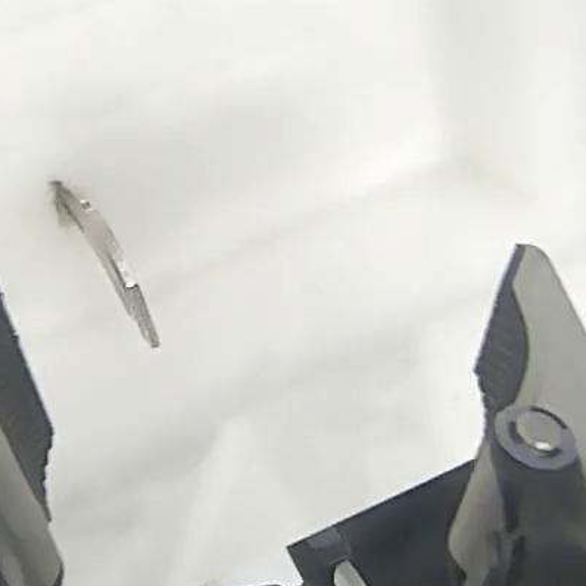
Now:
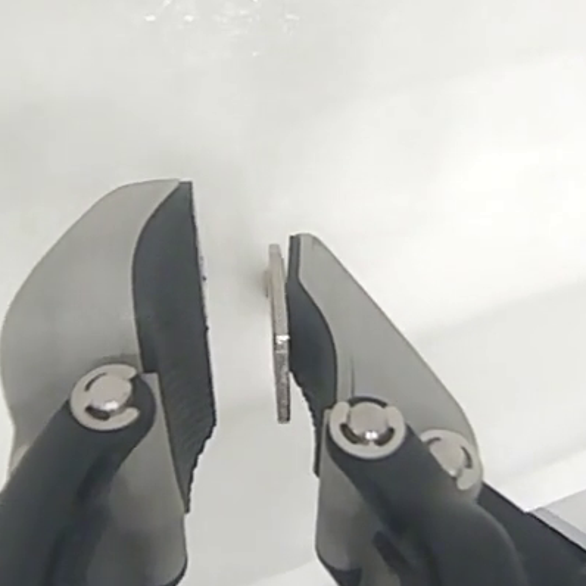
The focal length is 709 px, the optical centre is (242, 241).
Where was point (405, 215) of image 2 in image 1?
[171, 109]
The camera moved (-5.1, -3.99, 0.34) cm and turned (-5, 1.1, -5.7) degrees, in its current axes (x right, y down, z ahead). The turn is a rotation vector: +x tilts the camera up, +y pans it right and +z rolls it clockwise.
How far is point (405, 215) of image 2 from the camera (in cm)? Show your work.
Match in image 1: (171, 109)
Lens distortion: small
Without the rotation = (171, 109) rotated by (5, -1.1, 5.7) degrees = (173, 36)
Shift in x = 173 - 405 = -232 px
Pixels from centre = 173 - 242 = -69 px
Depth = (focal length * move right - pixels from centre * move ahead) / shift = (709 * (-5.1) - (-69) * 0.34) / (-232) = (-3615.9 - (-23.46)) / (-232) = -3592.44 / (-232) = 15.5 cm
